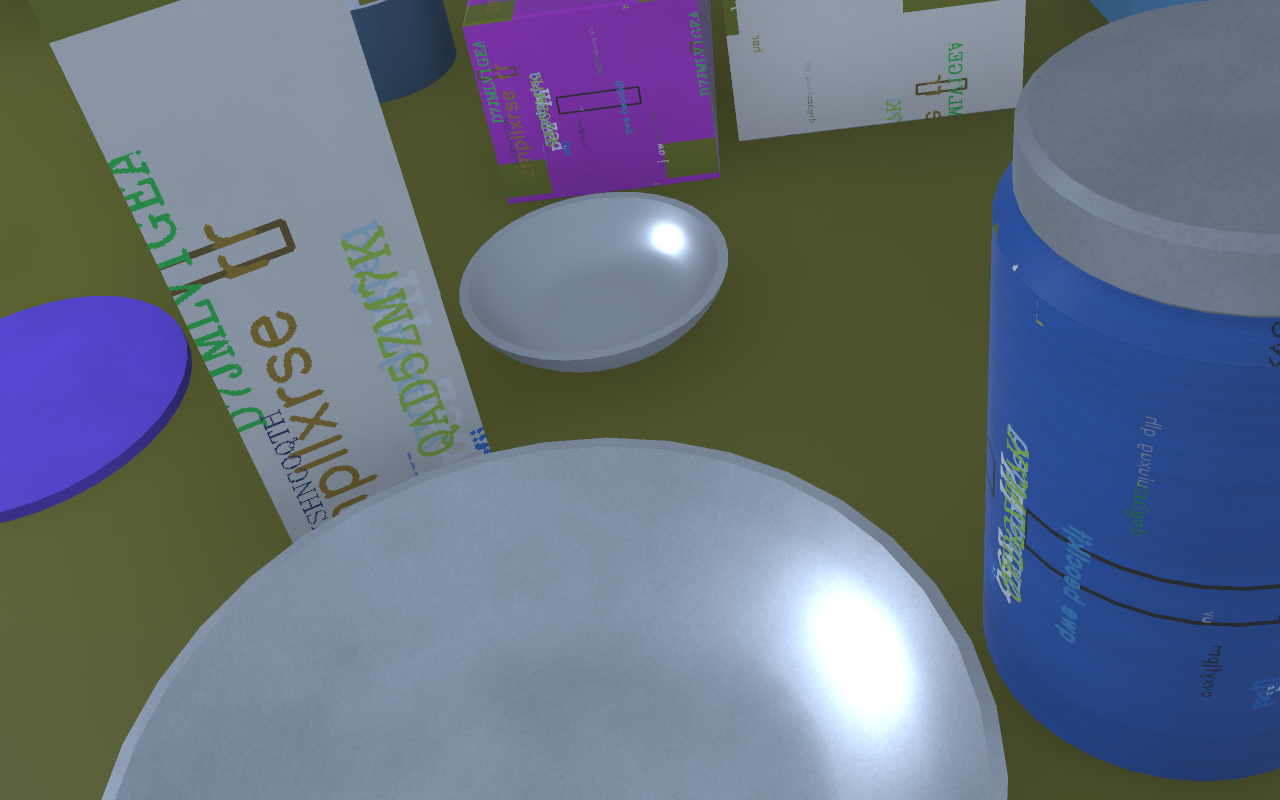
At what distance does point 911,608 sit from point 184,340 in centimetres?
26.0

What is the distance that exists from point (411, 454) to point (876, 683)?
0.137 metres

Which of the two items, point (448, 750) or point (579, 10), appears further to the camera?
point (579, 10)

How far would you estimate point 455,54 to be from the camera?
56.0 cm

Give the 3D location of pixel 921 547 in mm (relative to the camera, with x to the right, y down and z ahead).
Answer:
(69, 36, 333)

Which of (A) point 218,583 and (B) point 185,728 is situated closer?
(B) point 185,728

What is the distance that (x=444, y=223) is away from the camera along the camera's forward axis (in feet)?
1.543

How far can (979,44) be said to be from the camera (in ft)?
1.482

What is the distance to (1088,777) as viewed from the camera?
0.281 metres

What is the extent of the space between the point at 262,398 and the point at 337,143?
68mm

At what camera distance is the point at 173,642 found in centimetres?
34.7

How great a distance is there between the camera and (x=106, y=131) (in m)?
0.274

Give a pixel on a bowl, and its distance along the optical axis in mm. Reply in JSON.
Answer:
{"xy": [594, 280], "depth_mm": 426}

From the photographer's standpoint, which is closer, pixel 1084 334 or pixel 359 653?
pixel 1084 334

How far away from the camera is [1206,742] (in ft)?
0.858

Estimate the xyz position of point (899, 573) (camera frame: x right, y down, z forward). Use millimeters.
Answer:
(55, 37, 288)

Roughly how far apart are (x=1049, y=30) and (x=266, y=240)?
32.4cm

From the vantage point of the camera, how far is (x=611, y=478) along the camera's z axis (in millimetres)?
330
